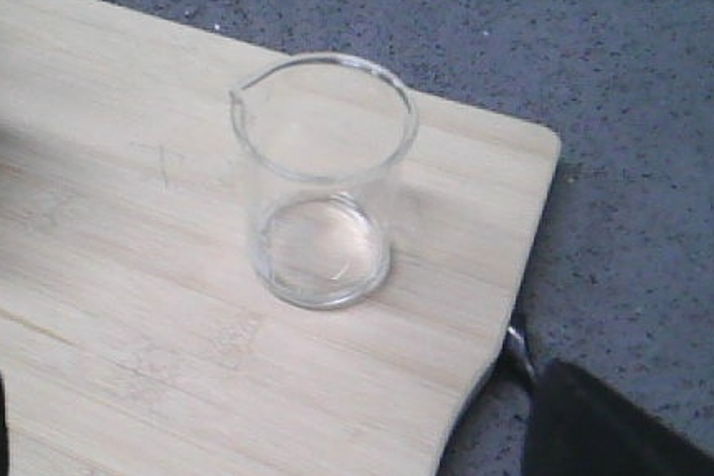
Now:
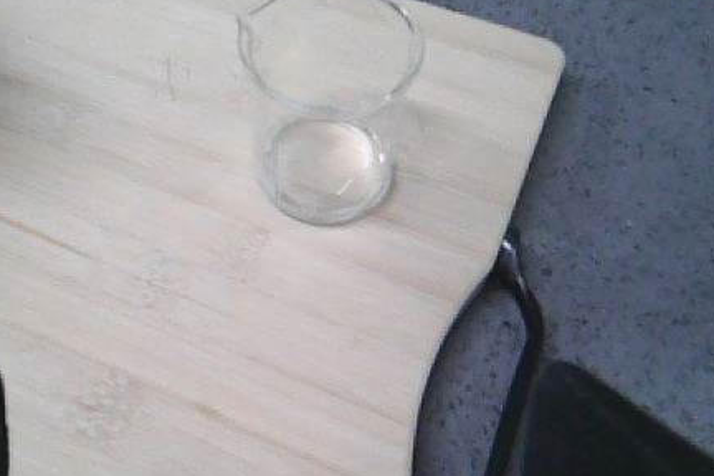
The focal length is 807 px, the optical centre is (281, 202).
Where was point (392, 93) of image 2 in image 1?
[388, 161]
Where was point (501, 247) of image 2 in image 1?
[507, 332]
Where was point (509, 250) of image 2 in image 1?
[516, 337]
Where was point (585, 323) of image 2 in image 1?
hidden
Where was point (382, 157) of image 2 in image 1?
[379, 240]
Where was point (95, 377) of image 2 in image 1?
[73, 474]
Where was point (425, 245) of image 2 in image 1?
[427, 331]
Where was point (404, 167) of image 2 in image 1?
[402, 250]
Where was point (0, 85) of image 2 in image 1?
out of view
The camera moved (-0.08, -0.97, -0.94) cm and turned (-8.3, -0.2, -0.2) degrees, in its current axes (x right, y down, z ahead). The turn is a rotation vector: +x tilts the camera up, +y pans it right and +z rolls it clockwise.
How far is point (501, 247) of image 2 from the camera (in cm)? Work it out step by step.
Same point in image 1: (507, 332)
Lens distortion: small
With the camera's turn undone = (507, 332) rotated by (8.3, 0.2, 0.2) degrees = (507, 215)
Disparity in y = 215 - 247 = -32 px
Pixels from centre = 215 - 202 = 13 px
Depth = (focal length * move down - pixels from centre * move ahead) / disparity = (807 * (-0.97) - 13 * (-0.94)) / (-32) = (-782.79 - (-12.22)) / (-32) = -770.57 / (-32) = 24.1 cm
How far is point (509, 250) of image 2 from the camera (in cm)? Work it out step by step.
Same point in image 1: (516, 337)
Lens distortion: small
With the camera's turn undone = (516, 337) rotated by (8.3, 0.2, 0.2) degrees = (516, 220)
Disparity in y = 220 - 250 = -30 px
Pixels from centre = 220 - 202 = 18 px
Depth = (focal length * move down - pixels from centre * move ahead) / disparity = (807 * (-0.97) - 18 * (-0.94)) / (-30) = (-782.79 - (-16.92)) / (-30) = -765.87 / (-30) = 25.5 cm
